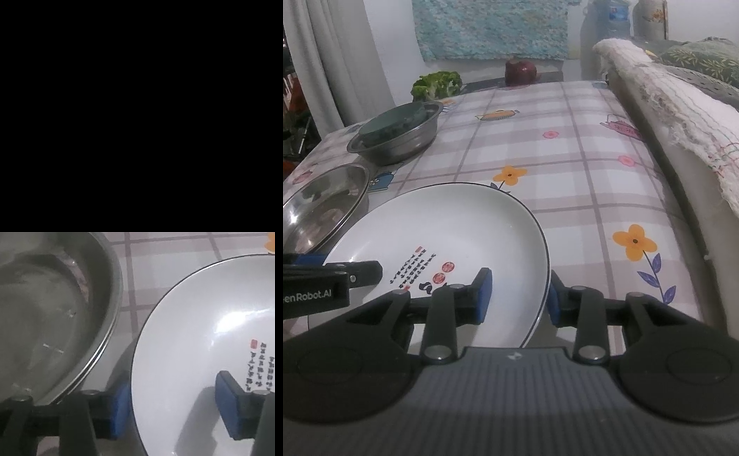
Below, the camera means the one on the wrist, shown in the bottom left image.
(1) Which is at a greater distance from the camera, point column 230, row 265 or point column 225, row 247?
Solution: point column 225, row 247
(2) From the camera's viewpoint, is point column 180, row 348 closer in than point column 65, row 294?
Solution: yes
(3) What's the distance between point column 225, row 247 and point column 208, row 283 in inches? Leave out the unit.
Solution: 3.3
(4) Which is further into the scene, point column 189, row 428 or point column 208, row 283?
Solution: point column 208, row 283
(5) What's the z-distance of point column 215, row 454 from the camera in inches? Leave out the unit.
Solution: 5.9
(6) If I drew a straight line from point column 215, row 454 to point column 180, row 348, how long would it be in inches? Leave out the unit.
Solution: 2.4
